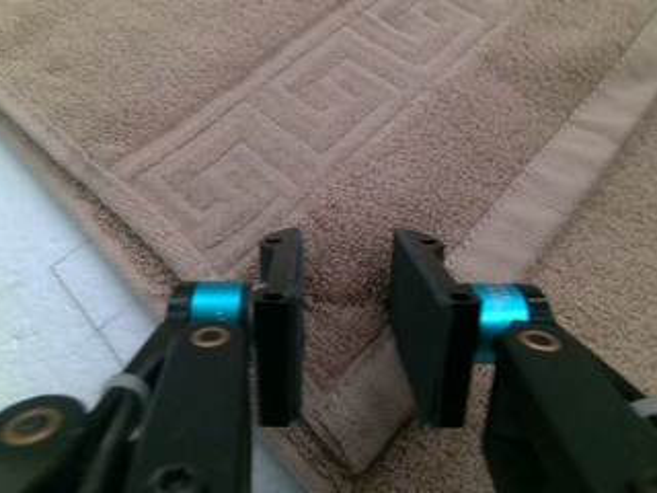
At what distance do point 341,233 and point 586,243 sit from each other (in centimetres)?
6.2

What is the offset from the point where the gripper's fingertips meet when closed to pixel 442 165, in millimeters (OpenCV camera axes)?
(29, -30, 14)

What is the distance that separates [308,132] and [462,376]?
0.274 ft

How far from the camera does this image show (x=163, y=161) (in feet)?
0.43

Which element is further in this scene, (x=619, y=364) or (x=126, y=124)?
(x=126, y=124)

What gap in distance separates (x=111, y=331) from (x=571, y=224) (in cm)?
12.1

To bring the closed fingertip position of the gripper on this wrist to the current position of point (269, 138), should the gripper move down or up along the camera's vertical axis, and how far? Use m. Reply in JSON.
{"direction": "up", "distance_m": 0.039}

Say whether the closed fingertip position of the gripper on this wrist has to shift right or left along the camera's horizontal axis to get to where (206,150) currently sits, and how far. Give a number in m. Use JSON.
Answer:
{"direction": "left", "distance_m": 0.041}

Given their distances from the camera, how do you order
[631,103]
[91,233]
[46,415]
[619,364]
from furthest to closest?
[631,103] > [91,233] > [619,364] > [46,415]

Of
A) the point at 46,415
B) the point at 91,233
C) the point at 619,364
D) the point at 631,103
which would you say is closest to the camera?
the point at 46,415

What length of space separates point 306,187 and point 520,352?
0.07 metres

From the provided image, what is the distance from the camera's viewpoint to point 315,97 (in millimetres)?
141

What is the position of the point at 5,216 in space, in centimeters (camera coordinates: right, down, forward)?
(-9.2, -0.9, 12.1)

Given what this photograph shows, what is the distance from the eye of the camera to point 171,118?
13.9cm

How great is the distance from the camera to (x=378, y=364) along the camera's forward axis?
93mm

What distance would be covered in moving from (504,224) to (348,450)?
6.8 centimetres

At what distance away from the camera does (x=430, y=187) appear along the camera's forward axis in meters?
0.12

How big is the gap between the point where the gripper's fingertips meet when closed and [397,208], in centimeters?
2.3

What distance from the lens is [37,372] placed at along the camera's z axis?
0.338ft

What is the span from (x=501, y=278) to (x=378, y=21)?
11.2cm

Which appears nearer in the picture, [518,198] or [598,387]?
[598,387]

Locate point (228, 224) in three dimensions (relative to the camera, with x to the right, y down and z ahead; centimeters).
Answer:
(-2.7, -0.6, 11.8)

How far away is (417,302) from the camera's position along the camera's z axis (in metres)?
0.08

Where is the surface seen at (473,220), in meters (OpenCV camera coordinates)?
(0.037, -0.007, 0.116)

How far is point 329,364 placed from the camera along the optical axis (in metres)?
0.09

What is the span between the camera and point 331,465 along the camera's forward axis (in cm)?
8.3

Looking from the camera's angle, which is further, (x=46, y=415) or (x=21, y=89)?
(x=21, y=89)
